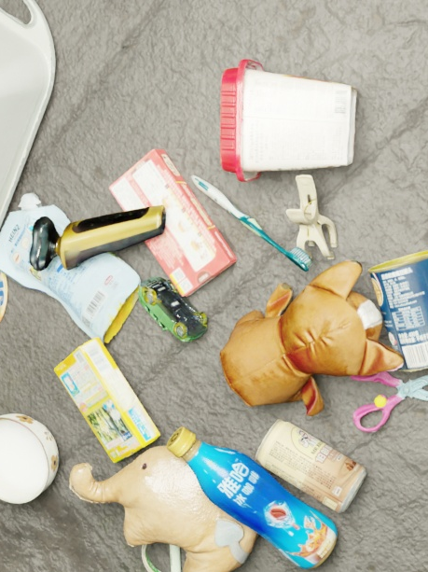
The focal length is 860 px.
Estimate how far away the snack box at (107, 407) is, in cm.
102.5
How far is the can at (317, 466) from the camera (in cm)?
95.8
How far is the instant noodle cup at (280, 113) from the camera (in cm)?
85.5
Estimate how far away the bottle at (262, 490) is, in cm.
94.9
